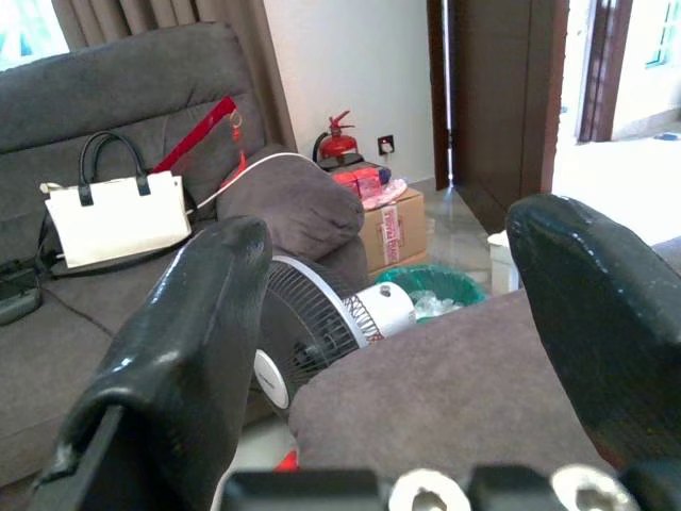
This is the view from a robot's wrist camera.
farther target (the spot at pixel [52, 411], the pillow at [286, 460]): the spot at pixel [52, 411]
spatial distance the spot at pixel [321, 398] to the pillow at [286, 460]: 3.8 inches
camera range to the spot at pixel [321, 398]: 16.8 inches
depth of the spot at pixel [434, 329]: 18.4 inches
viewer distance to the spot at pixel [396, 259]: 47.4 inches
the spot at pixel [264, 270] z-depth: 3.6 inches
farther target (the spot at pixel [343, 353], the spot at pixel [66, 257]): the spot at pixel [66, 257]
